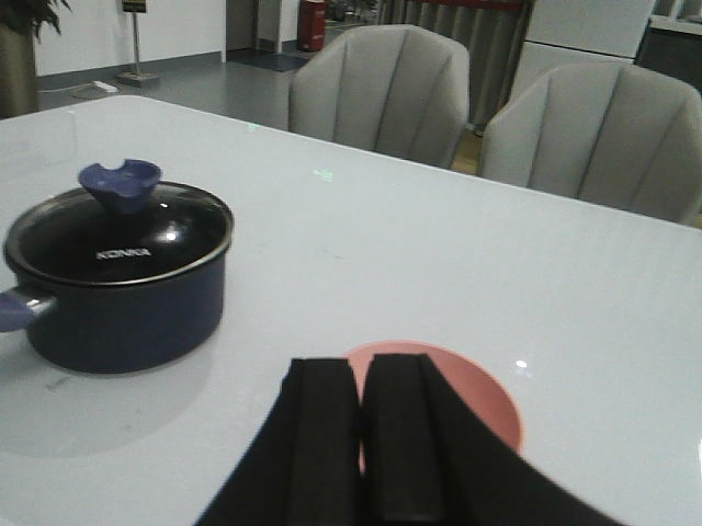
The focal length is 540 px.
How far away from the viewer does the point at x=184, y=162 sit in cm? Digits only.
84.5

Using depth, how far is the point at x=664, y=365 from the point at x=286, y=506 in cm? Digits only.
55.0

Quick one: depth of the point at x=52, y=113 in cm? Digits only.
98.2

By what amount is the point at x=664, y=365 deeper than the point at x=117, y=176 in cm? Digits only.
9.0

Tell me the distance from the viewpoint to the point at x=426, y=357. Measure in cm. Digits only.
11.2

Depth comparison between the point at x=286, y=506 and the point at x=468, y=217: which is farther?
point at x=468, y=217

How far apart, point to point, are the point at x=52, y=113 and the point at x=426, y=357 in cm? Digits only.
106.4

